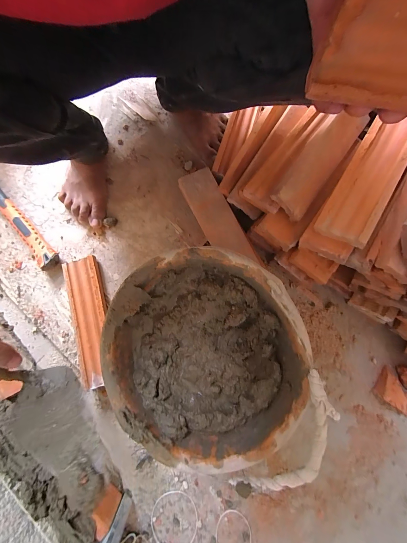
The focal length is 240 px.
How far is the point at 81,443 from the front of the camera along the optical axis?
0.988 ft

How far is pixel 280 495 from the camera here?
0.44 metres

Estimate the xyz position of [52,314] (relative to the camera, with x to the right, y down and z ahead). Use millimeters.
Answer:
(-283, 76, 450)

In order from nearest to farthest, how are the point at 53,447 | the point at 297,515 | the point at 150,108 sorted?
1. the point at 53,447
2. the point at 297,515
3. the point at 150,108

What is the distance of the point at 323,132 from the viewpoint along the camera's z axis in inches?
13.21

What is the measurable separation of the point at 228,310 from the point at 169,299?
88 mm

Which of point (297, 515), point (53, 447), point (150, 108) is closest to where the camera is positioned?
point (53, 447)

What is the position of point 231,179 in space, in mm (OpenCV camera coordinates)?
(49, -166, 404)

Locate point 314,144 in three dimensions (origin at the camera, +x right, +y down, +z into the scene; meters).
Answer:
(0.163, -0.190, 0.334)

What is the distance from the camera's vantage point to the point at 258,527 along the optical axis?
0.43 m

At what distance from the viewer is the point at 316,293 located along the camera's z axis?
0.47 meters

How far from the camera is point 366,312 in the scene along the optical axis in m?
0.42

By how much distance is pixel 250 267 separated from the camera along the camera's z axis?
0.30 m

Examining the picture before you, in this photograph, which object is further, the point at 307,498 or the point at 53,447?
the point at 307,498

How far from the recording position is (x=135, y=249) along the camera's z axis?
0.47 meters

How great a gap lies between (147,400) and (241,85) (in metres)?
0.38

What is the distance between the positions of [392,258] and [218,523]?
0.49 meters

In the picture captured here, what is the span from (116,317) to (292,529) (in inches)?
18.09

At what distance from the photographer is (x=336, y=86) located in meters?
0.12

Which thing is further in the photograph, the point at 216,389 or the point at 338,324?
the point at 338,324

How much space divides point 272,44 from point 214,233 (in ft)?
0.86

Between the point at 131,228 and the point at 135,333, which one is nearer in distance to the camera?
the point at 135,333

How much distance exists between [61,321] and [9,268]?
148 millimetres
